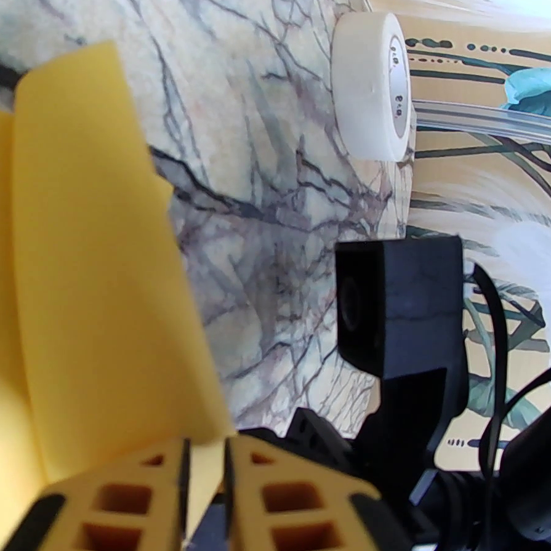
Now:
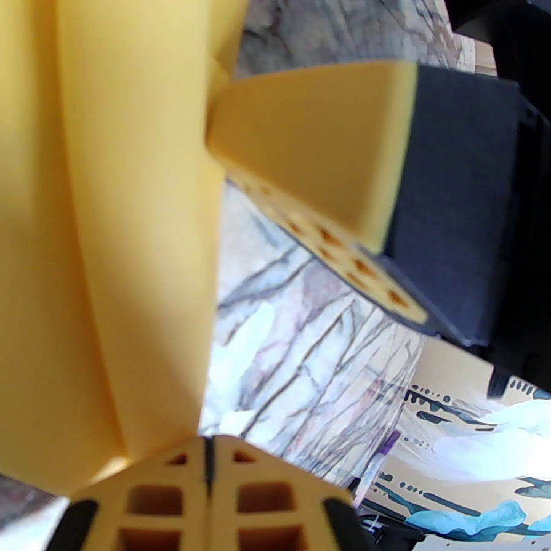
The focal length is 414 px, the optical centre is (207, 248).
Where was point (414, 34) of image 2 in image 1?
[320, 228]
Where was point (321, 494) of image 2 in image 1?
on the gripper
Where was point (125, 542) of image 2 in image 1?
on the gripper
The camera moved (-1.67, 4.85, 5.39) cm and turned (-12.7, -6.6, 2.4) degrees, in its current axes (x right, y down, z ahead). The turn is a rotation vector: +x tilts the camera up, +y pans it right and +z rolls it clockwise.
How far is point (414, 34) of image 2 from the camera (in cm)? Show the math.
Match in image 1: (320, 228)
Lens distortion: too large to triangulate
Depth ≈ 18.5 cm
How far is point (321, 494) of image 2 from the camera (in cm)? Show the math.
Match in image 1: it moves with the camera, so can't triangulate
Depth ≈ 6.1 cm
